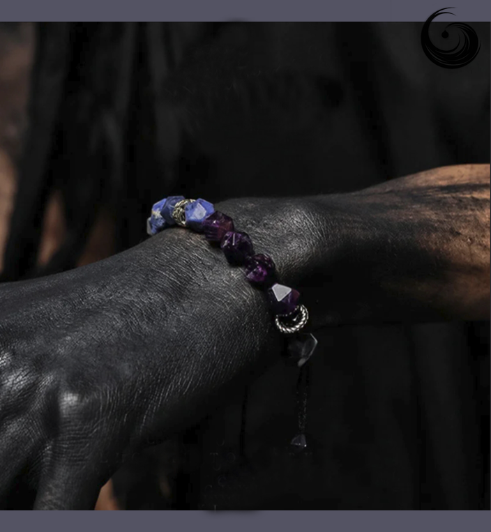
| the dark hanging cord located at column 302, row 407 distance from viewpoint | 0.41 metres |
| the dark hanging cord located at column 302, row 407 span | 0.03 metres |
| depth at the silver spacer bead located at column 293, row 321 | 0.38 metres |
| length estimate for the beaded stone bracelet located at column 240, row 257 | 0.08 metres |
